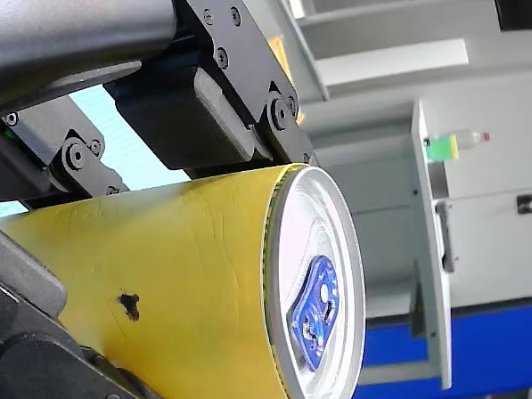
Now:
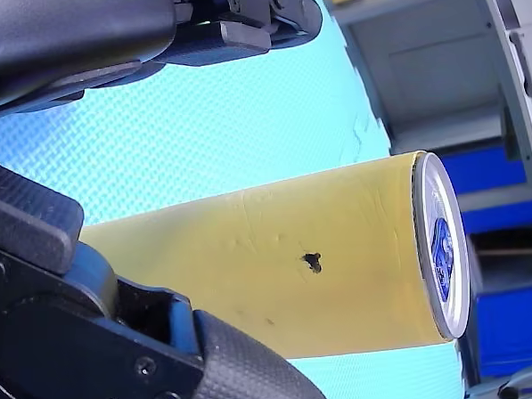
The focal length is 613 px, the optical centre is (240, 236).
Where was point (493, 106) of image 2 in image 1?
[406, 283]
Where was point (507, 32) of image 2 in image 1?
[433, 201]
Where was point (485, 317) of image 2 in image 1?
out of view
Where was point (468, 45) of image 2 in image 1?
[390, 217]
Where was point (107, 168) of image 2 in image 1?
out of view
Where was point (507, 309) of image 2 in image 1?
out of view
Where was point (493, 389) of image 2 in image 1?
out of view
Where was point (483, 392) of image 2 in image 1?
out of view
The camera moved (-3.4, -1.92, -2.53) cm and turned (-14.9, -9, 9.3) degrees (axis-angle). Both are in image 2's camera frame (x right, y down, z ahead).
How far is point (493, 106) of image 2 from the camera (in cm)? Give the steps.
Match in image 1: (406, 283)
Lens distortion: too large to triangulate
Depth ≈ 217.3 cm
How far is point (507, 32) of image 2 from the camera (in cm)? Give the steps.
Match in image 1: (433, 201)
Lens distortion: too large to triangulate
Depth ≈ 141.1 cm
